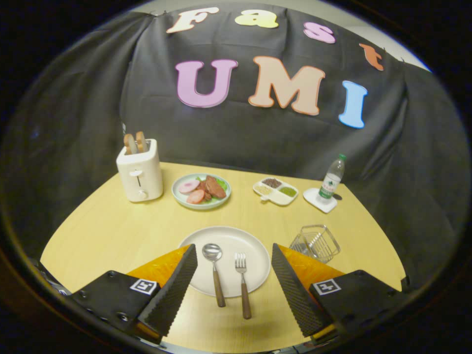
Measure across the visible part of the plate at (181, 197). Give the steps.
True size ≈ 22.3 cm
Edge pixels: (171, 191), (231, 191)
Apparent size = 231 - 171 = 60 px
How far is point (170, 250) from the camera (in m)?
0.34
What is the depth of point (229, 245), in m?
0.37
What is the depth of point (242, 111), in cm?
69.3
